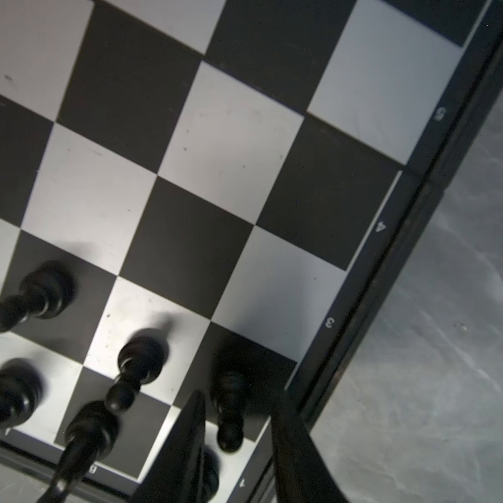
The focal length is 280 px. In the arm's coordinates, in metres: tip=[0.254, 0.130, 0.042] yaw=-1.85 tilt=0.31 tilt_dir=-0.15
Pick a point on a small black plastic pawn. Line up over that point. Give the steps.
Small black plastic pawn: pixel (230, 382)
Where the gripper would land: (234, 404)
Gap right in the picture ≈ -0.001 m
Gap up in the picture ≈ 0.003 m
Picture right, in the arm's axes = (cos(yaw), sin(yaw)) = (cos(-1.85), sin(-1.85)) = (-0.276, -0.961)
Picture up, in the arm's axes = (-sin(yaw), cos(yaw)) = (0.961, -0.276)
Move = gap right × picture right + gap up × picture up = -0.001 × (-0.276, -0.961) + 0.003 × (0.961, -0.276) = (0.003, 0.000) m
Goal = tip + move = (0.254, 0.130) + (0.003, 0.000) = (0.257, 0.130) m
Length of the move = √(0.003² + 0.000²) = 0.003 m
Already lined up (within 0.02 m)? 0.003 < 0.02, so yes
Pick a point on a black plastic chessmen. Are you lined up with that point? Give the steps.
Black plastic chessmen: pixel (36, 291)
Where the gripper would land: (234, 404)
Gap right in the picture ≈ -0.065 m
Gap up in the picture ≈ 0.035 m
Picture right, in the arm's axes = (cos(yaw), sin(yaw)) = (cos(-1.85), sin(-1.85)) = (-0.276, -0.961)
Picture up, in the arm's axes = (-sin(yaw), cos(yaw)) = (0.961, -0.276)
Move = gap right × picture right + gap up × picture up = -0.065 × (-0.276, -0.961) + 0.035 × (0.961, -0.276) = (0.052, 0.053) m
Goal = tip + move = (0.254, 0.130) + (0.052, 0.053) = (0.306, 0.183) m
Length of the move = √(0.052² + 0.053²) = 0.074 m
Lined up (within 0.02 m)? 0.074 ≥ 0.02, so no
